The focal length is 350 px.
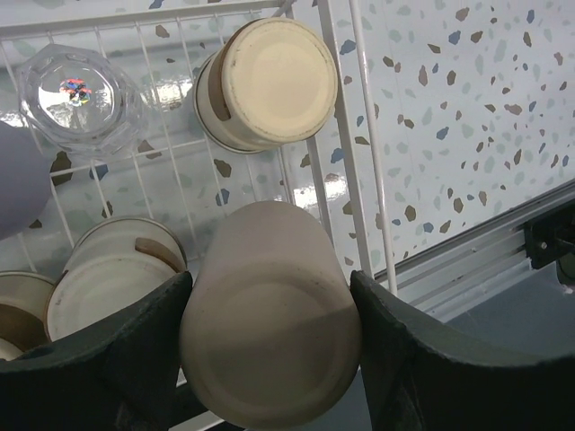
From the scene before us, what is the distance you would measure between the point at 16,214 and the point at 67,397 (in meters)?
0.173

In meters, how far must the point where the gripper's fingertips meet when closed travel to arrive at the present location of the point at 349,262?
0.234

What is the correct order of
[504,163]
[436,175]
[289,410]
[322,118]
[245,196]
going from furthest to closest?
[504,163]
[436,175]
[245,196]
[322,118]
[289,410]

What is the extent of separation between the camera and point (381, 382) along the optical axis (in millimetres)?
99

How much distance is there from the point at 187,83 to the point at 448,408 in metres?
0.292

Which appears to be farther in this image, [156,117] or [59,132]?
[156,117]

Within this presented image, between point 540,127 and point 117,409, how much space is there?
54.0 centimetres

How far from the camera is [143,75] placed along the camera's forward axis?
274mm

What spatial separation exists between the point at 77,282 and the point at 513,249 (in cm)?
49.3

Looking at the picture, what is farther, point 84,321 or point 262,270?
point 84,321

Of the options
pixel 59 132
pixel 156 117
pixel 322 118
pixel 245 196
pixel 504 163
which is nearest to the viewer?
pixel 59 132

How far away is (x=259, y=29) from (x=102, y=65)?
0.078 m

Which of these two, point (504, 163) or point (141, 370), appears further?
point (504, 163)

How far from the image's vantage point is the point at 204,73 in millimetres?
220

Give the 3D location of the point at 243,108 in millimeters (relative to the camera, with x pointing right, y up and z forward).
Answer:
(-25, 56, 178)

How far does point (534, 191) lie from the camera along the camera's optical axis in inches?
18.17

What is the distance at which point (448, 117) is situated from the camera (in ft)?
1.279

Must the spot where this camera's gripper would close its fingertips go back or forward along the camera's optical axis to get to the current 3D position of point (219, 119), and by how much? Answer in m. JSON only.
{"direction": "forward", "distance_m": 0.063}

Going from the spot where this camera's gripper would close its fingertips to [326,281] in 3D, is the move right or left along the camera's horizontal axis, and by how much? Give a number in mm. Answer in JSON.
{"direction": "right", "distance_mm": 19}

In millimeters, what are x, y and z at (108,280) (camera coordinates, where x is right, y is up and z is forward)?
(-88, -30, 166)

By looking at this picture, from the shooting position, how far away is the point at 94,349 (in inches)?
2.88

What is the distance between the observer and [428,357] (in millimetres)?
66

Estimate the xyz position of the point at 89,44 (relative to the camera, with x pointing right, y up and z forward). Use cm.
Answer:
(-15.1, 12.9, 25.7)

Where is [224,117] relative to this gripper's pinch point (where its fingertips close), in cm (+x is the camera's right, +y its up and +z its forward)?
(-3.2, 8.3, 5.4)

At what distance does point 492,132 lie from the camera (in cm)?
41.9

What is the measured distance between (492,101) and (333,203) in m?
0.238

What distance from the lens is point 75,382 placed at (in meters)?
0.063
